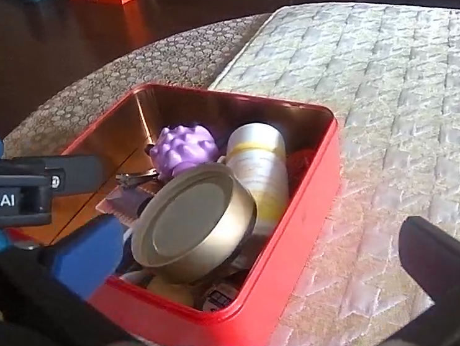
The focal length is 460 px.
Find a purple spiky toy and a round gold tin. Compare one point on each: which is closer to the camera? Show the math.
Purple spiky toy: at (186, 149), depth ≈ 33.3 cm
Round gold tin: at (195, 228), depth ≈ 24.2 cm
Depths: 24.2 < 33.3
Answer: round gold tin
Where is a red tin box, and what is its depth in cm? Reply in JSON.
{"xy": [304, 186], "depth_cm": 27.1}
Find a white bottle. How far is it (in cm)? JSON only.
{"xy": [257, 164], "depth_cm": 30.5}
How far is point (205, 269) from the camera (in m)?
0.23
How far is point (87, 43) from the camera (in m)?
1.94
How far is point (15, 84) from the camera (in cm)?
174.3
